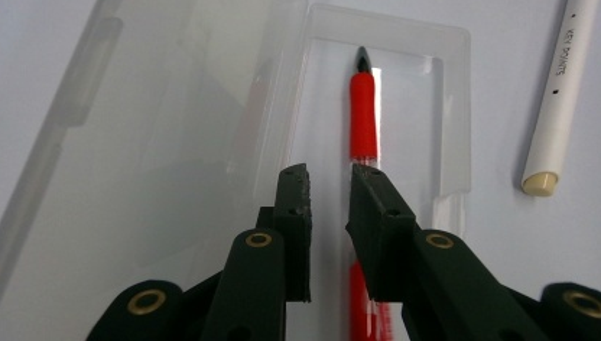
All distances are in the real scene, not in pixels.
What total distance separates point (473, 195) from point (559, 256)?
0.043 metres

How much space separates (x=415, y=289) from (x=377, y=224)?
0.053 ft

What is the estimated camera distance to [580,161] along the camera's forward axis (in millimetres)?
143

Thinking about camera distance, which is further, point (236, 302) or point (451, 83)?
point (451, 83)

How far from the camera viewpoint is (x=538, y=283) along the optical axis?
0.128 metres

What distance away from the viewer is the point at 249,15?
0.157 m

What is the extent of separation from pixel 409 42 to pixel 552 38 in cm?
7.7

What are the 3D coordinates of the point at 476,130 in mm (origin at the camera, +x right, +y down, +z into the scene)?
(82, -19, 145)

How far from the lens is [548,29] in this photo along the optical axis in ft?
0.534

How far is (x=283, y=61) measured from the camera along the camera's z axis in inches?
5.89

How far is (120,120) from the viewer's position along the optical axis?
0.138 meters

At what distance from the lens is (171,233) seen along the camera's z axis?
125mm

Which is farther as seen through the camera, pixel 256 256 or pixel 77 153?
pixel 77 153

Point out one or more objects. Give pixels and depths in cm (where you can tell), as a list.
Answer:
- clear plastic case [451, 111]
- red pen [363, 114]: 13.8 cm

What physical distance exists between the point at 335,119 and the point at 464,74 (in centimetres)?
6.9

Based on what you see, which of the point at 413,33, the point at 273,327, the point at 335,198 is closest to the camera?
the point at 273,327

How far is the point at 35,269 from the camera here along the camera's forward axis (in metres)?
0.120

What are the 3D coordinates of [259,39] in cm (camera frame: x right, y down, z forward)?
(-2.0, -6.4, 15.3)
